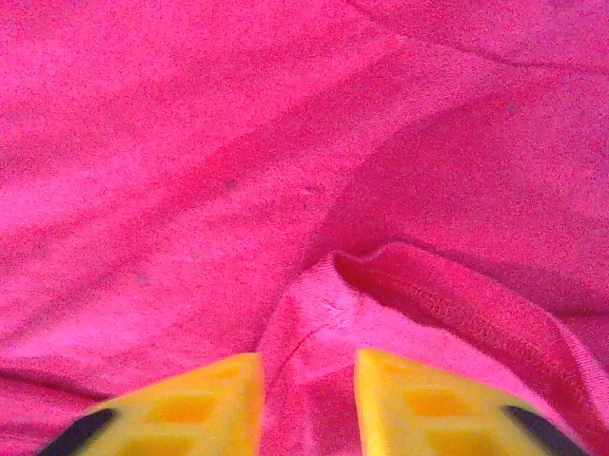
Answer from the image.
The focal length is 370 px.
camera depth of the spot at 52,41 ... 134 millimeters
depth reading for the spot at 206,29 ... 131 millimeters
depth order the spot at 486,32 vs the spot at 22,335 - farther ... the spot at 22,335
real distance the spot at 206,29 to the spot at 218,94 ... 22 millimeters
